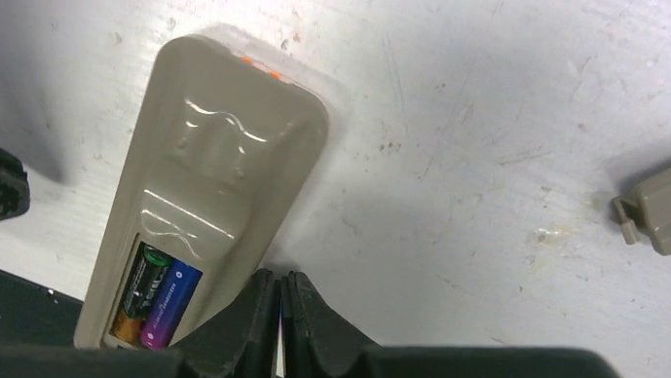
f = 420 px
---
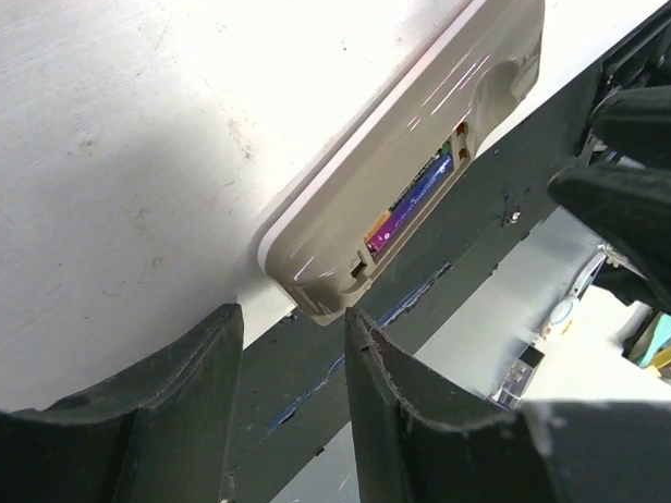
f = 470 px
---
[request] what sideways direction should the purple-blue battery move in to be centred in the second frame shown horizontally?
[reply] Left.
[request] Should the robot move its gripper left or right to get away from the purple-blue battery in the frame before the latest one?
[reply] Right.
